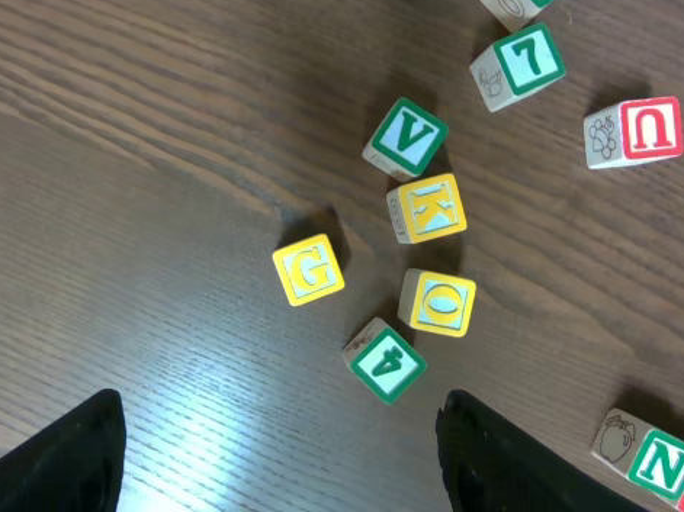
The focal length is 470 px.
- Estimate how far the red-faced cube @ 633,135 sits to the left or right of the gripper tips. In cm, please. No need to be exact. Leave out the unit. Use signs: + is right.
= 18
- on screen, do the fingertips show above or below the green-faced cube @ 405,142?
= below
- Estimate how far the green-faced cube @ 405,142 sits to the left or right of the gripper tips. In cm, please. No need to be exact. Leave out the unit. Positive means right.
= 7
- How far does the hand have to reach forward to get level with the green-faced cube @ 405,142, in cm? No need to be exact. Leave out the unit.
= 17
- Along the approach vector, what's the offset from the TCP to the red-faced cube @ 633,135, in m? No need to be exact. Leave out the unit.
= 0.17
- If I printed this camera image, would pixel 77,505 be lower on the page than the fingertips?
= yes
